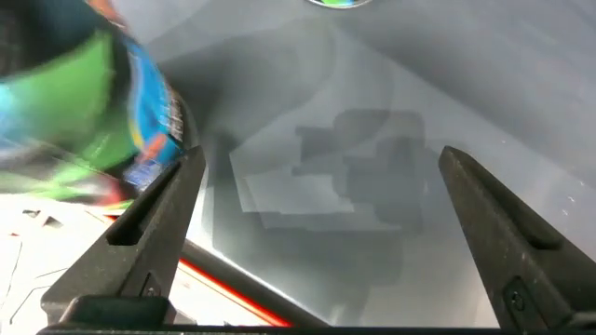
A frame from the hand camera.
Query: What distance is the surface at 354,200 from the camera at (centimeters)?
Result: 15.4 cm
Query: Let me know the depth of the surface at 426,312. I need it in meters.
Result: 0.148 m
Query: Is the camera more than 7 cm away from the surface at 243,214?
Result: yes
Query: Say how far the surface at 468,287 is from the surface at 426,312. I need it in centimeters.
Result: 2.7 cm
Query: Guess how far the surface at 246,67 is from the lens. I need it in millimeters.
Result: 159 mm
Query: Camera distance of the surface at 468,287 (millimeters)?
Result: 154 mm
